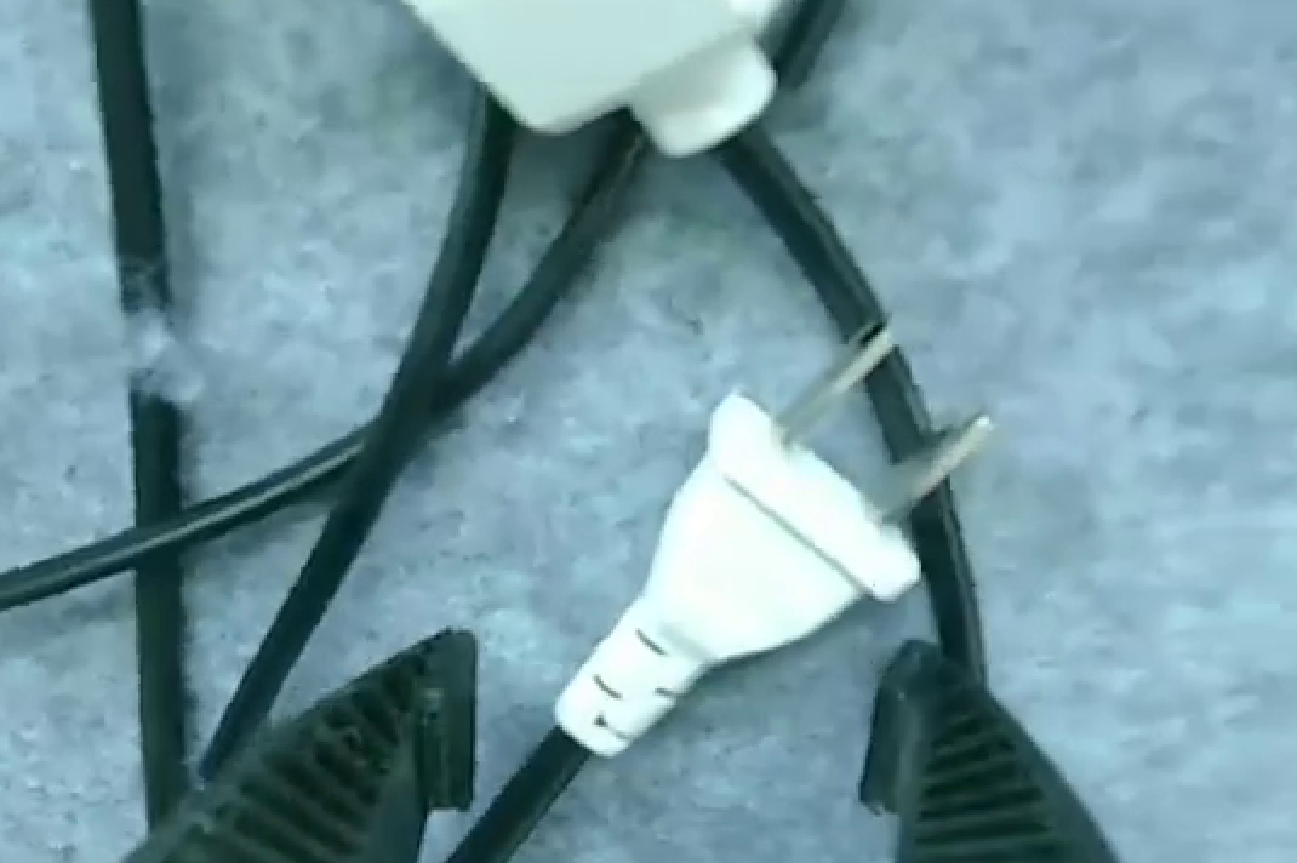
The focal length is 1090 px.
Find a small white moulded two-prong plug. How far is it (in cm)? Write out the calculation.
Position in the image: (779, 536)
Endpoints: (672, 504), (853, 602)
Apparent size = sqrt((853 - 672)**2 + (602 - 504)**2) = 206 px
Physical size ~ 2.3 cm
Distance = focal length * physical size / apparent size = 1090 * 2.3 / 206 = 12.2 cm
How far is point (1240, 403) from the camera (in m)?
0.121
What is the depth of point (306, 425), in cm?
13.8
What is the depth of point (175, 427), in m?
0.139
